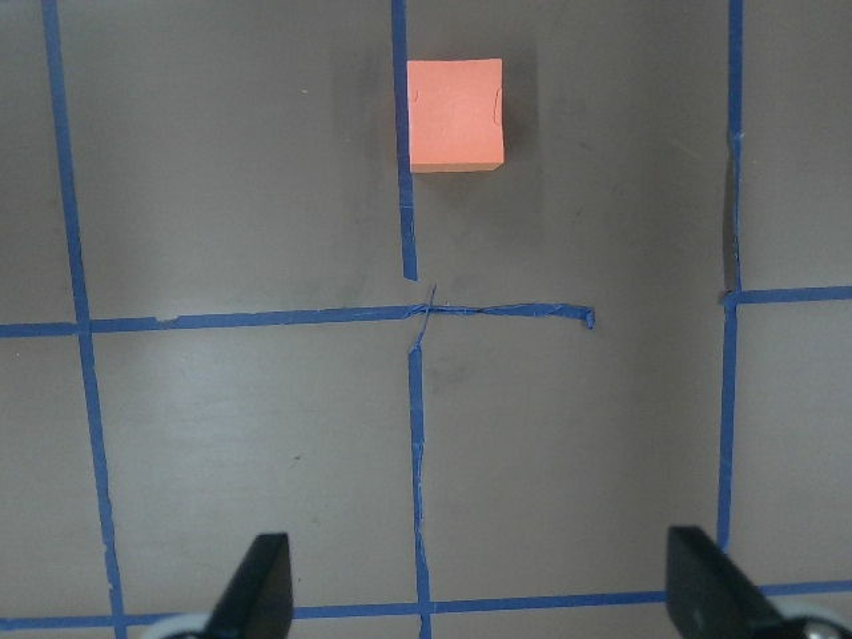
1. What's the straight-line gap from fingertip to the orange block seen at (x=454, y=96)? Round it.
About 30 cm.
